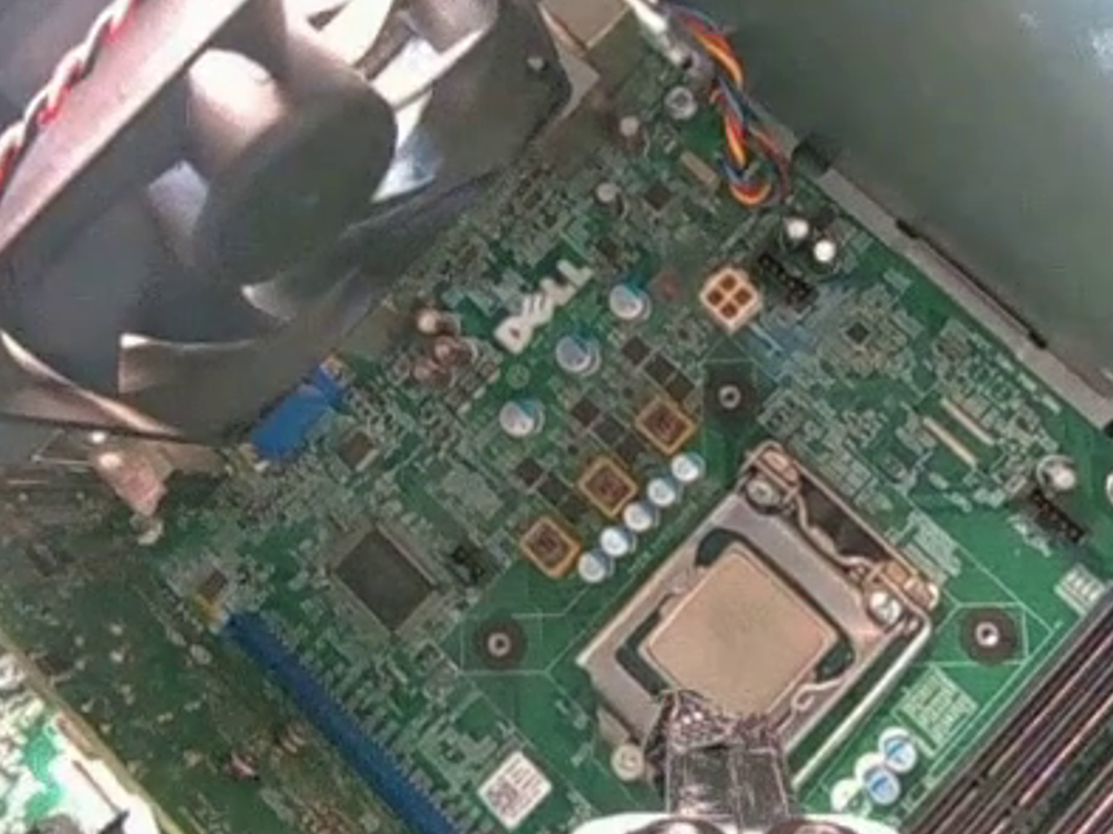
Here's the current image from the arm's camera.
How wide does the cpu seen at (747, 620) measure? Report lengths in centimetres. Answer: Around 3.2 centimetres across.
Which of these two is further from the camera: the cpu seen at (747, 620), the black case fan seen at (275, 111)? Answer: the cpu
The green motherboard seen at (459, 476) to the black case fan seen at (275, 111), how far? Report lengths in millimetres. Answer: Around 125 millimetres.
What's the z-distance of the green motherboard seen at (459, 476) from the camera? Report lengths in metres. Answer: Around 0.261 metres.
